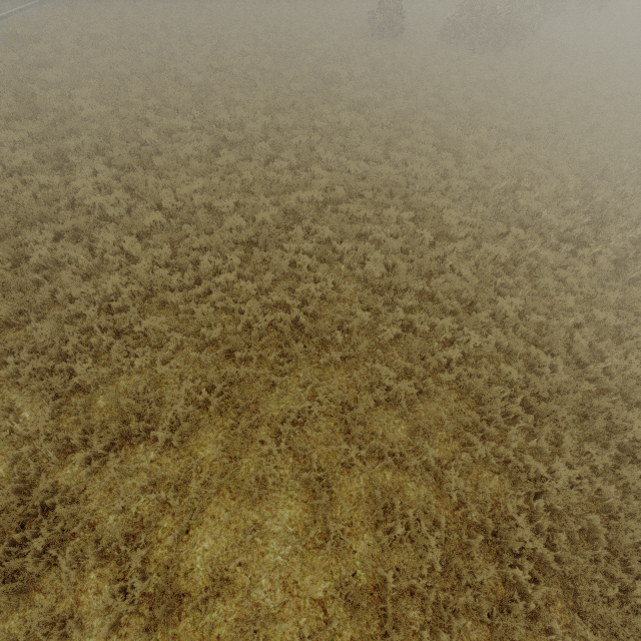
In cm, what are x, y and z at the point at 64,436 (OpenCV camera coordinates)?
(-449, 203, 562)

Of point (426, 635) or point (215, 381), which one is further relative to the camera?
point (215, 381)

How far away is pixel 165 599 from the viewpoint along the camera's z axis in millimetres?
4461

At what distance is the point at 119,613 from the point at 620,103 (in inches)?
1270

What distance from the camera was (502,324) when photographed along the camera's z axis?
8.45 m

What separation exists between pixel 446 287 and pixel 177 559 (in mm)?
7976

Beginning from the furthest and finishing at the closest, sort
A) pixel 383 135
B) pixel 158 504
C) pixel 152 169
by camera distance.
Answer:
1. pixel 383 135
2. pixel 152 169
3. pixel 158 504

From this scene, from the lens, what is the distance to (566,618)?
498 cm

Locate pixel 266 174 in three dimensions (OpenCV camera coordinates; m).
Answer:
(-1.85, -5.02, 11.04)

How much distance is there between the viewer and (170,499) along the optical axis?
16.7ft

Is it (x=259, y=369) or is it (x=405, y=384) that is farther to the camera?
(x=259, y=369)

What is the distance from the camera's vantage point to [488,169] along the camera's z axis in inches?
548

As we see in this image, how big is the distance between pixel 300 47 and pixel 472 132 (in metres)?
12.8

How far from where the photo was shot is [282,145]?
41.2ft

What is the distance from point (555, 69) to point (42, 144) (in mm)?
32840

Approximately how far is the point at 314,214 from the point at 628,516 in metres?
10.4

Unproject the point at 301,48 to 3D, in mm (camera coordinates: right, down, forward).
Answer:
(-1172, -17194, 20266)

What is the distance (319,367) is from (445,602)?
4.45 meters

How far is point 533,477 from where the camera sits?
586 centimetres

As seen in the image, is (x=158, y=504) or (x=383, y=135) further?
(x=383, y=135)

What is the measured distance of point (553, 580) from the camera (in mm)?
5164

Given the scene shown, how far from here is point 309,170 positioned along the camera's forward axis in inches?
472

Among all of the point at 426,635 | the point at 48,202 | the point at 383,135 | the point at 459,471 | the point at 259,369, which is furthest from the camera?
the point at 383,135
